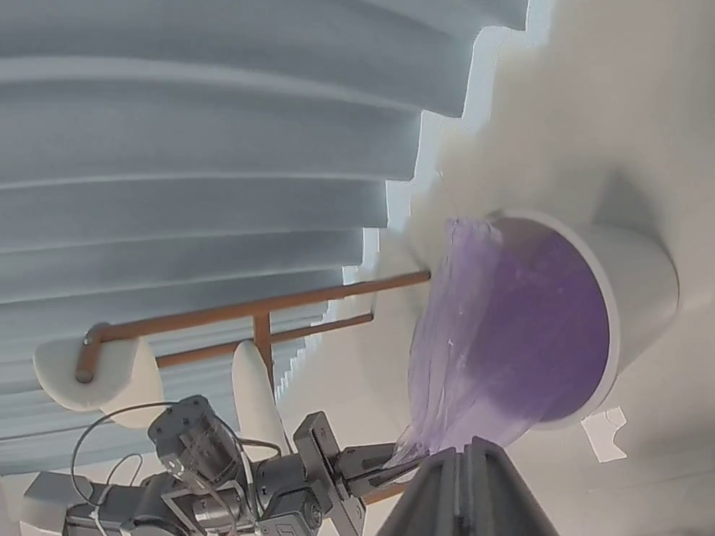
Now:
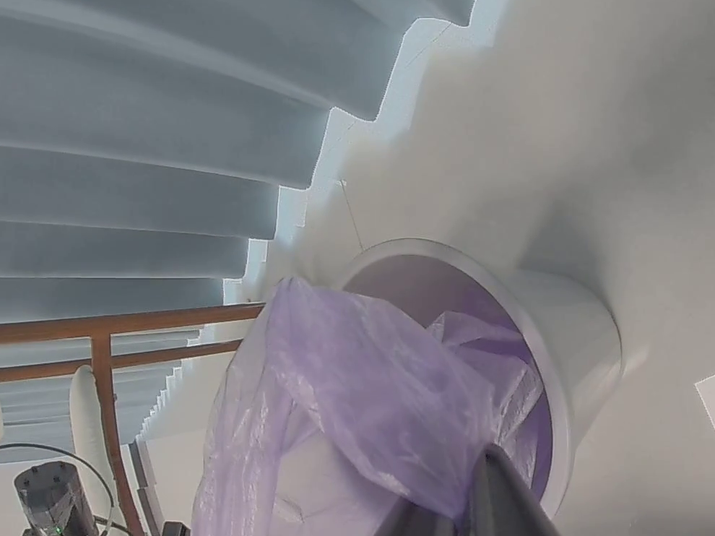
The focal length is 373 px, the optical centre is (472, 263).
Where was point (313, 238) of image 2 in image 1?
[420, 222]
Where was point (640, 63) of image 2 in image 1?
[670, 44]
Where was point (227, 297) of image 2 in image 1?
[348, 281]
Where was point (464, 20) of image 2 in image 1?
[520, 25]
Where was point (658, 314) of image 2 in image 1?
[704, 251]
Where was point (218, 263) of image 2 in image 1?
[339, 253]
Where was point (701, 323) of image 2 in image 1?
out of view
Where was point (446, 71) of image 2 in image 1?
[513, 70]
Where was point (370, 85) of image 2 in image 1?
[451, 89]
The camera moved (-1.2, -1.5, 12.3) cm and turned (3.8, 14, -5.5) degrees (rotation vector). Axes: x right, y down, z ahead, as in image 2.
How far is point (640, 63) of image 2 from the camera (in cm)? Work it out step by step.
Match in image 1: (670, 44)
Lens distortion: too large to triangulate
Depth ≈ 36.7 cm
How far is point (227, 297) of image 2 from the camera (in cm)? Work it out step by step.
Match in image 1: (348, 281)
Lens distortion: too large to triangulate
Depth ≈ 92.6 cm
